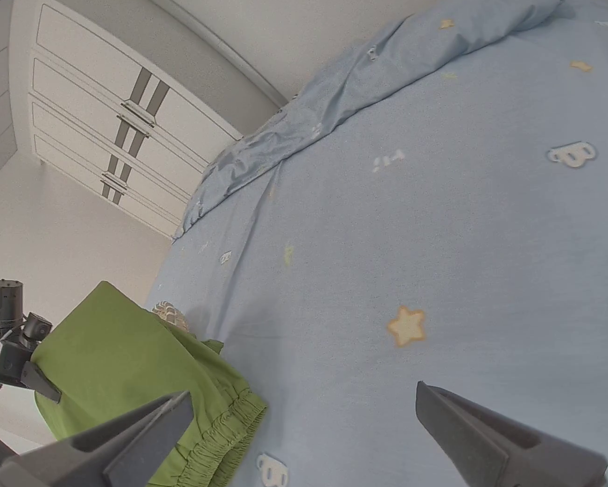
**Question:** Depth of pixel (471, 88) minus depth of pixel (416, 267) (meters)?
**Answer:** approx. 0.08 m

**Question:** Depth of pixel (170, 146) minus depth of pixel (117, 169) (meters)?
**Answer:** approx. -0.21 m

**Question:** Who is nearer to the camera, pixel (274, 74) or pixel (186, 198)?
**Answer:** pixel (274, 74)

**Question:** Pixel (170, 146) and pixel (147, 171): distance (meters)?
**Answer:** approx. 0.37 m

